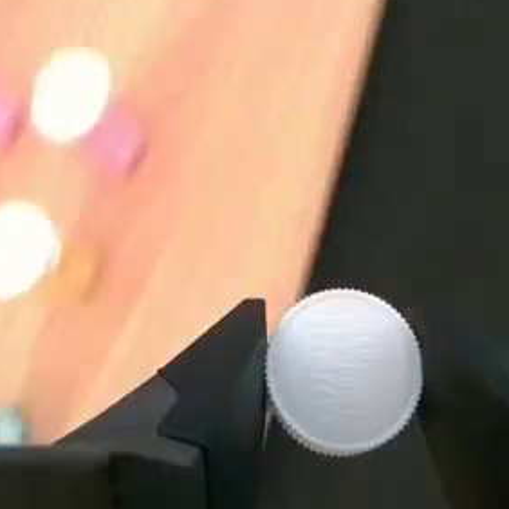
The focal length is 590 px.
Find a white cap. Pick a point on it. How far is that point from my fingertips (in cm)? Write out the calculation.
Where the fingertips would meet: pixel (340, 335), depth ≈ 11.0 cm
White cap: pixel (343, 374), depth ≈ 9.7 cm
Forward = object depth - fingertip depth = 9.7 - 11.0 = -1.3 cm
Right of the fingertips ≈ -0.1 cm
Down from the fingertips ≈ 0.4 cm
Distance = √(forward² + right² + down²) = √((-1.3)² + (-0.1)² + 0.4²) = 1.4 cm
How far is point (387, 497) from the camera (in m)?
0.279
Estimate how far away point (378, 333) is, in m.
0.099
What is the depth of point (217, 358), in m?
0.080
